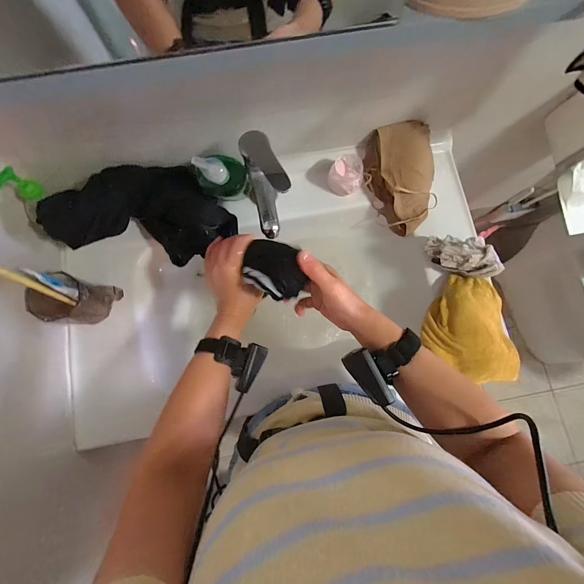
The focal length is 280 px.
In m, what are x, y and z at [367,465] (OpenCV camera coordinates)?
(0.057, 0.131, 0.215)

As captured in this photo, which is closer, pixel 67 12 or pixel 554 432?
pixel 67 12

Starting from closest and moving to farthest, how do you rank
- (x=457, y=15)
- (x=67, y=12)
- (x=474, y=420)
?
1. (x=457, y=15)
2. (x=474, y=420)
3. (x=67, y=12)

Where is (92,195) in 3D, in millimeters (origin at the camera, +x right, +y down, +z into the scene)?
(-316, -152, 451)

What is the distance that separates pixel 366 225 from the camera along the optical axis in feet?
2.040

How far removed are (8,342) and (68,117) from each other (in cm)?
34.2

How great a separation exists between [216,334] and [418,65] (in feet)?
1.765

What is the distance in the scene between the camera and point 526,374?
48.52 inches

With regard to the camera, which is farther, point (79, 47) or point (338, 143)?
point (79, 47)

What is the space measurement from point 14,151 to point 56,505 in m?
0.544

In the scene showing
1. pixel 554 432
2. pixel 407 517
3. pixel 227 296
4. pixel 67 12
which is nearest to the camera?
pixel 407 517

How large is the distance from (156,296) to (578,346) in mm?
1446

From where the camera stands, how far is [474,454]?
11.97 inches

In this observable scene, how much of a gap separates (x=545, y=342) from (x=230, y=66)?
4.981ft

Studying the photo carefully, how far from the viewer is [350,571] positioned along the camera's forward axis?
0.159m

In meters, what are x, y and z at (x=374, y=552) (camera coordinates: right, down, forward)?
(0.047, 0.150, 0.163)

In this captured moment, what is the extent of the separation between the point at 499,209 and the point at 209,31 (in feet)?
3.492

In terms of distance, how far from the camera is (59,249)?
1.705 feet

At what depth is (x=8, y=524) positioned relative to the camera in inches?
14.50

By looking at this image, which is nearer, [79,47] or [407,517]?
[407,517]

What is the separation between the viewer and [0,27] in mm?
490

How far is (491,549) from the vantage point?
0.153 metres

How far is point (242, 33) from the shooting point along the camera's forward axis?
0.536m
